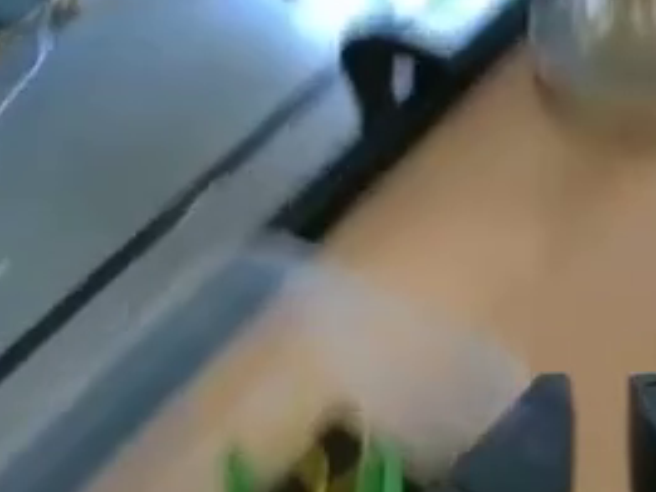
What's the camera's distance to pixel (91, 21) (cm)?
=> About 283.4 cm.
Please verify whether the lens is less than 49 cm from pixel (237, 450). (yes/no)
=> yes
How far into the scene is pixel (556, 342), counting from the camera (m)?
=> Maybe 0.314 m.
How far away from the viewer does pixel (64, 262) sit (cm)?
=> Roughly 196.3 cm.
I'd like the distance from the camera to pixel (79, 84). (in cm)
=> It's about 255.3 cm away.
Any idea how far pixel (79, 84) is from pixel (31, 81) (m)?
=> Looks like 0.193 m.
